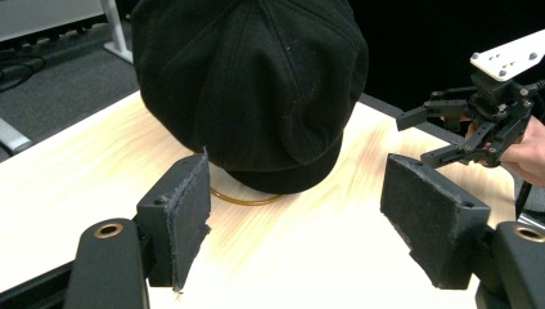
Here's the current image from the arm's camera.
the point at <220, 131> z distance from camera	0.223 meters
more distant of the point at <58, 53> / the point at <219, 202>	the point at <58, 53>
the point at <477, 16> or the point at <142, 53> farther away	the point at <477, 16>
distance between the point at <219, 202> and the point at <309, 102>	0.189 meters
closer to camera (the point at <309, 102> vs the point at <492, 117>)	the point at <309, 102>
distance between the point at <142, 53> and the point at <492, 117>	0.370 meters
